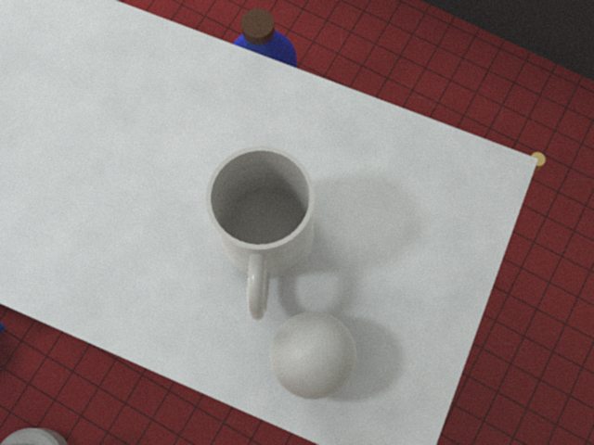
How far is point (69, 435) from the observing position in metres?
0.76

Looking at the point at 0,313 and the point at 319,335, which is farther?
the point at 0,313

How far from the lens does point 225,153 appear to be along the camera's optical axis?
1.780 feet

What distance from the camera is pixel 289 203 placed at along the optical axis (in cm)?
52.6

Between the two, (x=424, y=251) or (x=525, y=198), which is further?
(x=525, y=198)

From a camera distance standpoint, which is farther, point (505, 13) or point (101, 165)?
point (505, 13)

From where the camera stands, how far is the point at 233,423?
765mm

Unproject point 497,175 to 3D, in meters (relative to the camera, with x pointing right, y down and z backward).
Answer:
(0.149, -0.035, -0.534)

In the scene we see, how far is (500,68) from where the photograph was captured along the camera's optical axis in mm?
876

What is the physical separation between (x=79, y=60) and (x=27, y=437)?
39.7 centimetres

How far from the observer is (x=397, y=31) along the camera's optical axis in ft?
2.93

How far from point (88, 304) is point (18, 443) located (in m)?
0.30

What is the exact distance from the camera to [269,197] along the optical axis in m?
0.53

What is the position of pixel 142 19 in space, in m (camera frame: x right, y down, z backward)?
(-0.124, -0.162, -0.575)

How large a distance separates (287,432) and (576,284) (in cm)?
35.9

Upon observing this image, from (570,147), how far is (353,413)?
50.6 cm

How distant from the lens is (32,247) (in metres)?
0.52
